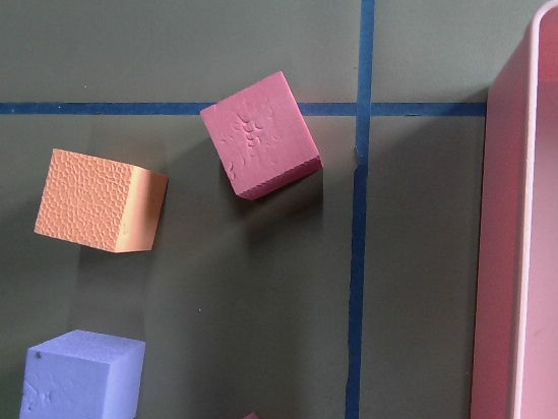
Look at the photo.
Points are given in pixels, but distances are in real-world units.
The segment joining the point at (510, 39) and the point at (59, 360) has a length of 39 centimeters.
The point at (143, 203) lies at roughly 34 centimeters from the camera.
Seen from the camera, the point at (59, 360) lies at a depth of 32 centimeters.
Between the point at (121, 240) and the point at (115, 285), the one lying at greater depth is the point at (115, 285).
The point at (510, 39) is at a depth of 34 centimeters.
